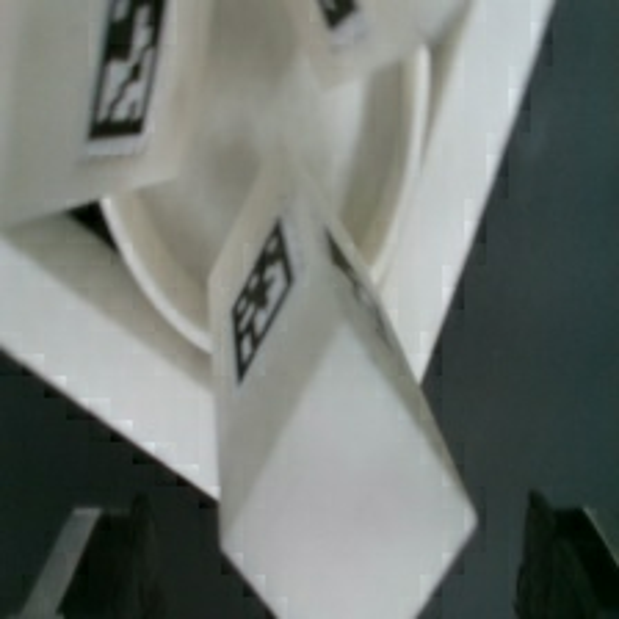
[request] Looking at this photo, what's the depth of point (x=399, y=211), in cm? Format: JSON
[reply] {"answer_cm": 13.4}
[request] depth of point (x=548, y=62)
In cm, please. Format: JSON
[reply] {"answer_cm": 15.6}
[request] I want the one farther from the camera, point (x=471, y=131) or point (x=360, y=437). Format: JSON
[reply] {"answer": "point (x=471, y=131)"}
